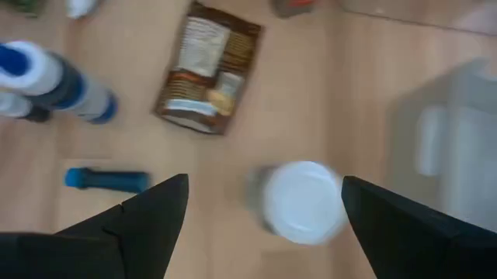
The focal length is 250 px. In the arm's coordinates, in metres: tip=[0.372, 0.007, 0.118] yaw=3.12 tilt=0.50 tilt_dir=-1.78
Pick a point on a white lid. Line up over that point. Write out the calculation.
White lid: pixel (305, 202)
Where the gripper would land: (244, 177)
Offset right in the picture ≈ 0.023 m
Offset up in the picture ≈ -0.012 m
Picture right, in the arm's axes = (cos(yaw), sin(yaw)) = (cos(3.12), sin(3.12)) = (-1.000, 0.022)
Picture up, in the arm's axes = (-sin(yaw), cos(yaw)) = (-0.022, -1.000)
Move = offset right * picture right + offset up * picture up = 0.023 * (-1.000, 0.022) + (-0.012) * (-0.022, -1.000) = (-0.023, 0.013) m
Goal = tip + move = (0.372, 0.007) + (-0.023, 0.013) = (0.349, 0.020) m
Distance to move = sqrt((-0.023)^2 + 0.013^2) = 0.026 m
Lined up to begin with (within 0.02 m)? 0.026 >= 0.02, so no
